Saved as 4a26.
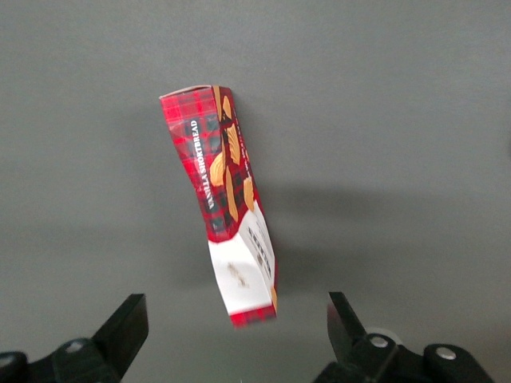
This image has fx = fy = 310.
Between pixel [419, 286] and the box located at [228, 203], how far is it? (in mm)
272 millimeters.
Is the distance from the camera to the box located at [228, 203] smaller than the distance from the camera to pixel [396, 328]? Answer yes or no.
Yes.
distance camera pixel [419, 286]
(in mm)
377 millimeters.
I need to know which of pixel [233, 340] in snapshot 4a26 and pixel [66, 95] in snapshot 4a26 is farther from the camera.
Pixel [233, 340] in snapshot 4a26.
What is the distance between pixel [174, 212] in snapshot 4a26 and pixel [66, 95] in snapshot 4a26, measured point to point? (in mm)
165 millimeters.
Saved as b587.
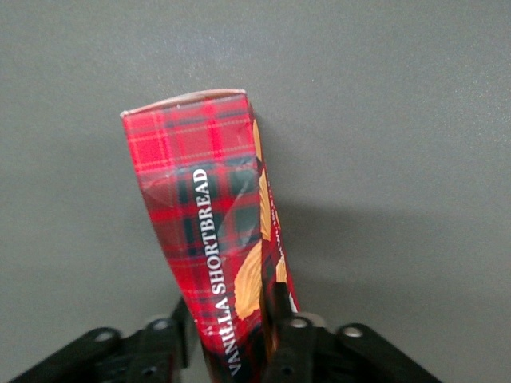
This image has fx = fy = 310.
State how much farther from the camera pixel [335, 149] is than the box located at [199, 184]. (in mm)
90 millimeters.
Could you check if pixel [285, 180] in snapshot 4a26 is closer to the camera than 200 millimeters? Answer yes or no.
No.
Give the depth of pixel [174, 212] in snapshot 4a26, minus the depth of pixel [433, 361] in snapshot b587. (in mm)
128 millimeters.
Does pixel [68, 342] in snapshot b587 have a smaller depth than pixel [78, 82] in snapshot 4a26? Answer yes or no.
Yes.
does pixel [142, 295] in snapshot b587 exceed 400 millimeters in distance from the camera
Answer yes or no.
No.
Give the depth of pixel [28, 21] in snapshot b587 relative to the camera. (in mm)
179 millimeters.
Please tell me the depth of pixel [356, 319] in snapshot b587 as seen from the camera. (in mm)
219 millimeters.
